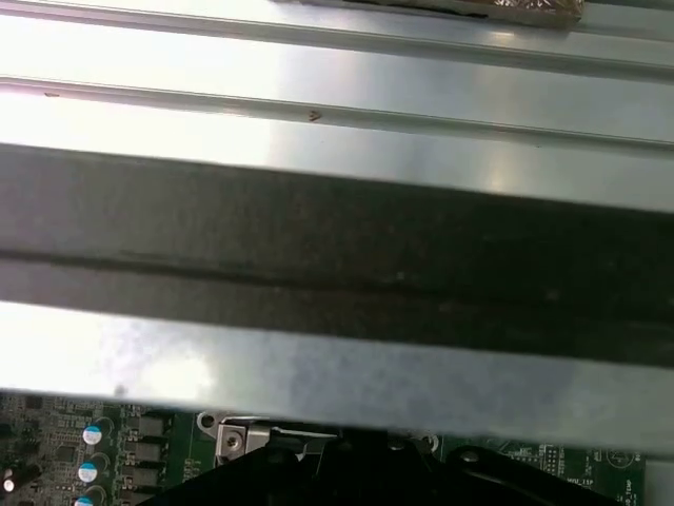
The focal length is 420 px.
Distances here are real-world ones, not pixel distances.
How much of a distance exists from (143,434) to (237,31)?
19.5cm

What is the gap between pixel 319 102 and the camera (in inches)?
8.26

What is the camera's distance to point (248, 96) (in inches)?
8.20

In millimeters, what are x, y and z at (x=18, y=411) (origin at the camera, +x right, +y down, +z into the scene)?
(-134, 65, 176)

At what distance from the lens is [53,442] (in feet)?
0.575

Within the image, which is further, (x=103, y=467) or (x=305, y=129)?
(x=305, y=129)

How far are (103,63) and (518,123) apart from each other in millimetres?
210

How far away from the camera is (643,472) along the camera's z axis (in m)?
0.179

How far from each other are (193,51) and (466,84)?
13.9 cm

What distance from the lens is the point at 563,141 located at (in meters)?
0.214

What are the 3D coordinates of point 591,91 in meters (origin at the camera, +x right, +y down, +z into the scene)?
(0.131, -0.085, 0.211)

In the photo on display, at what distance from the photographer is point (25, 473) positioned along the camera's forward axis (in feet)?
0.559

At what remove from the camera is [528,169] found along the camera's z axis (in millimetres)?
215

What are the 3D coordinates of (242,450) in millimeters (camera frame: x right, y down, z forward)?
(-38, 80, 172)

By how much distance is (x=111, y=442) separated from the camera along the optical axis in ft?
0.576

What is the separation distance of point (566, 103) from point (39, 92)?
0.870 feet

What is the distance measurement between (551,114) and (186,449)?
0.768ft

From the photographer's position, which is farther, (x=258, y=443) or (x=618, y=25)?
(x=618, y=25)

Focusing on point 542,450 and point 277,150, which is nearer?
point 542,450

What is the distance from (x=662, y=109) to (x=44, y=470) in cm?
33.7

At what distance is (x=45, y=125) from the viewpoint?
20.9cm
